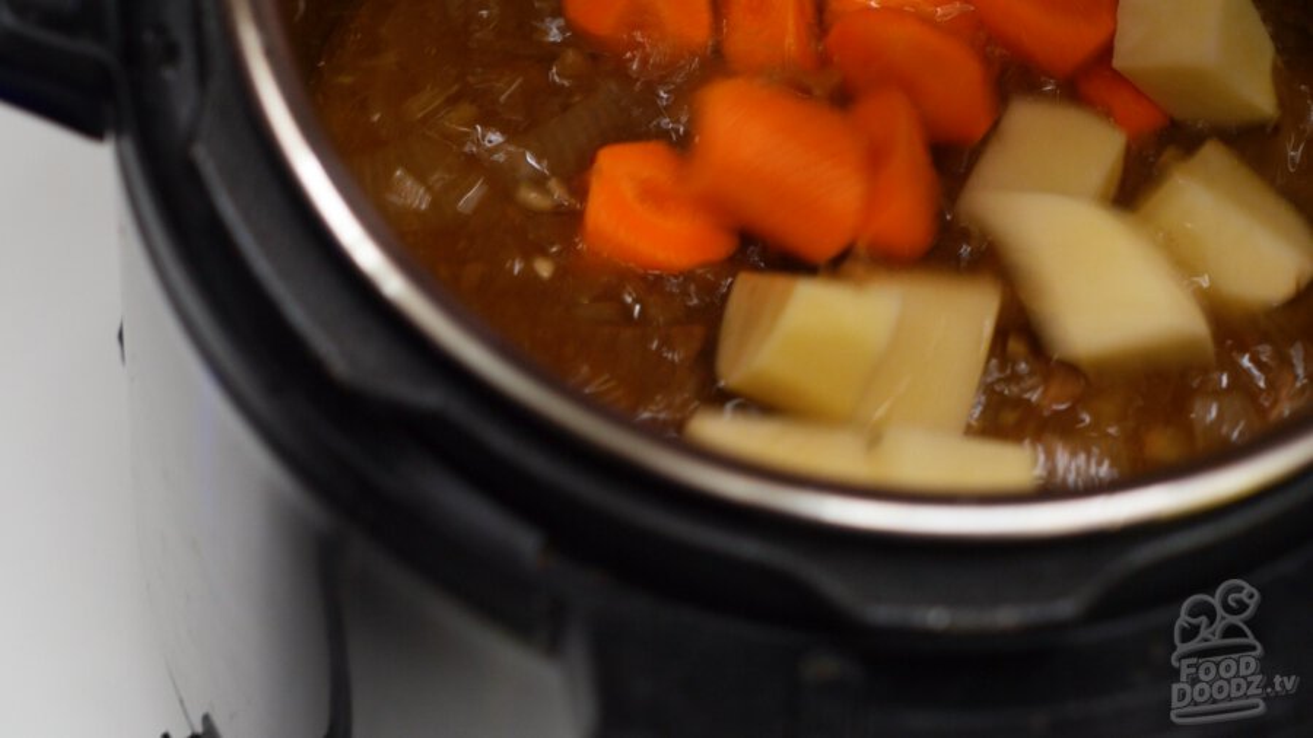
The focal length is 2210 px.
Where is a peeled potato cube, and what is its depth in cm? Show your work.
Location: (1094, 283)
Edges: (984, 199), (1205, 362)
Span in pixels = √((1205 − 984)² + (362 − 199)²) = 275 px
Real span ≈ 4.1 cm
Depth = focal length × real span ÷ span in pixels = 2210 × 4.1 ÷ 275 = 32.9 cm
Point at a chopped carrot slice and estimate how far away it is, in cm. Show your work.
Location: (779, 166)
Edges: (699, 92), (855, 235)
Span in pixels = √((855 − 699)² + (235 − 92)²) = 212 px
Real span ≈ 3.2 cm
Depth = focal length × real span ÷ span in pixels = 2210 × 3.2 ÷ 212 = 33.4 cm
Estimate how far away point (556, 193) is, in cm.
34.6
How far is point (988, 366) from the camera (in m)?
0.332
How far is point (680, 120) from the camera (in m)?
0.357
